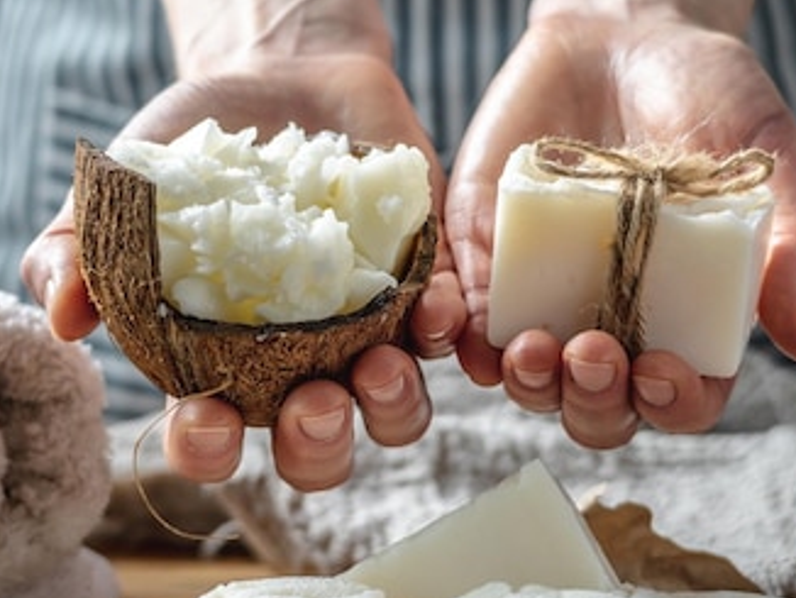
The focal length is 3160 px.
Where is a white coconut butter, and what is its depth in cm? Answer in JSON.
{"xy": [279, 220], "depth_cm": 83.3}
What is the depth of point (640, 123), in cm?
96.1
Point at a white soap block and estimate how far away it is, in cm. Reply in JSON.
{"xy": [672, 274], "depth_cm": 85.8}
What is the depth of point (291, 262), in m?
0.829
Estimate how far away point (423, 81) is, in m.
1.186
